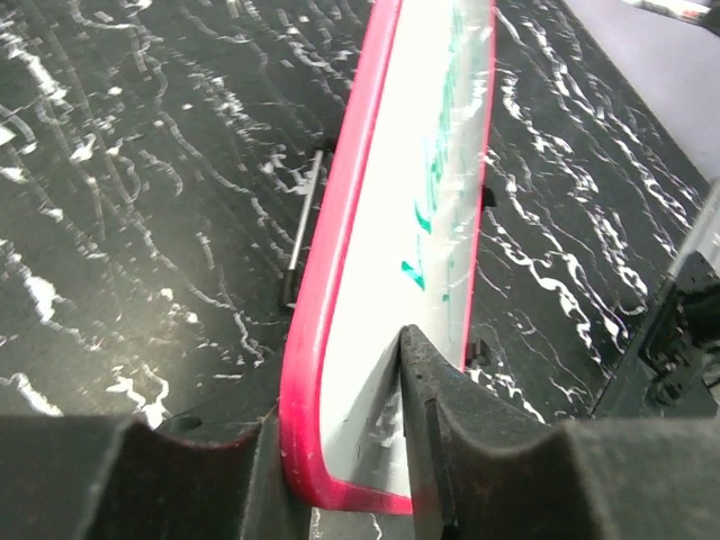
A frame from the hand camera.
Which would the camera see as farther away: the surface at <354, 190> or the surface at <640, 266>?

The surface at <640, 266> lies farther out.

What's the z-distance of the surface at <222, 74> from the camera?

Depth: 38.5cm.

What is the depth value of the surface at <299, 270>?

Roughly 35.9cm.

Estimate the distance from the camera to the surface at <155, 165>.

Close to 33.8cm.

10cm — is the surface at <215, 363> closer than that to the camera? Reply YES or NO.

NO

Please compute the straight-line distance between the surface at <215, 363> and the surface at <155, 165>.

Around 14.3cm.

From the camera, how far is the surface at <554, 327>?

The camera is 44.9cm from the surface at <554, 327>.

Measure the straight-line distance from the surface at <299, 270> to the surface at <222, 74>.

It's about 17.0cm.

